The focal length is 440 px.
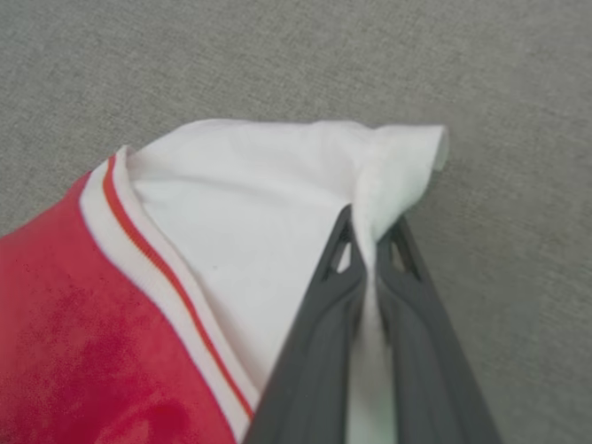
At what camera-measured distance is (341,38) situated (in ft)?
0.617

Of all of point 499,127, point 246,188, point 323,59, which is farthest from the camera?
point 323,59

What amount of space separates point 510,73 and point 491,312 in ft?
0.333

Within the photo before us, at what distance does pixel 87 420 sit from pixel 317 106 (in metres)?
0.139

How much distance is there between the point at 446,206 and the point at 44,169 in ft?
0.560

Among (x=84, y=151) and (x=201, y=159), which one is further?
(x=84, y=151)

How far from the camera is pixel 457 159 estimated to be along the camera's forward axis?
166 millimetres

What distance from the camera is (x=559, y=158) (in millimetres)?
159

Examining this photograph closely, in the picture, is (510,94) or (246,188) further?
(510,94)

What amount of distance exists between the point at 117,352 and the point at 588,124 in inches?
7.67

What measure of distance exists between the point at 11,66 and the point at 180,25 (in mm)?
82

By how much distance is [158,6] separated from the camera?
0.208m

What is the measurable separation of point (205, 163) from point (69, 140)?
0.291ft

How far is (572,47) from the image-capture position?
16.9cm

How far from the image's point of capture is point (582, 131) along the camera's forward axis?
15.9 centimetres

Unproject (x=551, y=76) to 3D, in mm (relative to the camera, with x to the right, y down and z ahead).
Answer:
(109, -63, 167)

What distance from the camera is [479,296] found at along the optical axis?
6.10 inches

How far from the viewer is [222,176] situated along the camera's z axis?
143 mm

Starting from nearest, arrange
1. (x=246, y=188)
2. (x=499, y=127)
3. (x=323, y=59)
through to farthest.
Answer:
(x=246, y=188)
(x=499, y=127)
(x=323, y=59)

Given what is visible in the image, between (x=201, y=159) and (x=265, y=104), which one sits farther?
(x=265, y=104)

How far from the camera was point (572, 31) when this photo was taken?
0.561ft

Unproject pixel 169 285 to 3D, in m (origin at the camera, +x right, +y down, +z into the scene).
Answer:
(-0.039, 0.020, 0.145)

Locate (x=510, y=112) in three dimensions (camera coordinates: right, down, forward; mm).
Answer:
(89, -46, 167)
